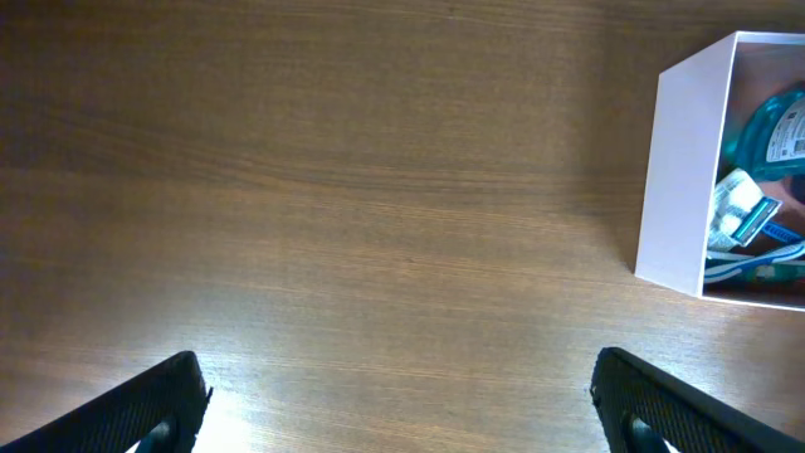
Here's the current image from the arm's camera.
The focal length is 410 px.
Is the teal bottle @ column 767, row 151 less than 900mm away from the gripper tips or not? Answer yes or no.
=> Yes.
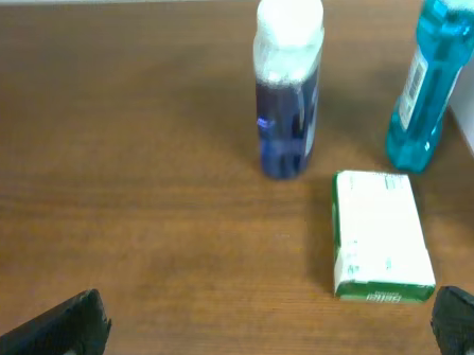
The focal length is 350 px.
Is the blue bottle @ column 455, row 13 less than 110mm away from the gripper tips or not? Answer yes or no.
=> No.
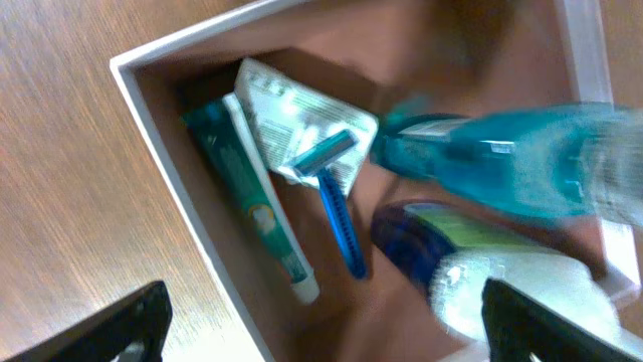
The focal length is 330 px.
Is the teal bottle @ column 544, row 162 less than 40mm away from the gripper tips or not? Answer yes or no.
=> No.
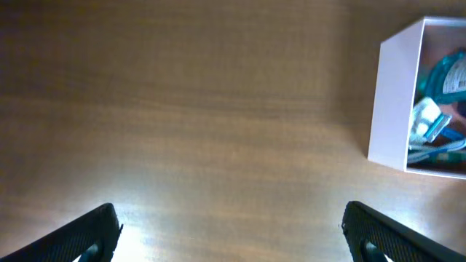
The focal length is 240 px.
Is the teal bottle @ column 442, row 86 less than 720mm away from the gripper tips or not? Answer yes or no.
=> Yes.
